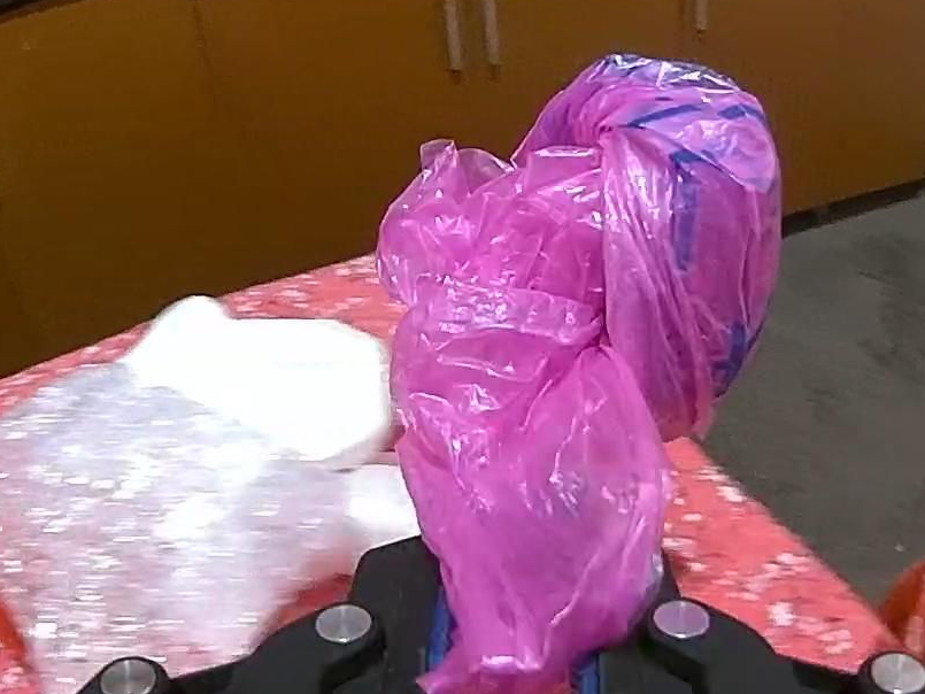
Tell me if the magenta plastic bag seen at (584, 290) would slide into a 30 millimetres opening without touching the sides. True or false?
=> false
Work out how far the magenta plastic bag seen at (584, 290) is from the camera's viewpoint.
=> 10.6 centimetres
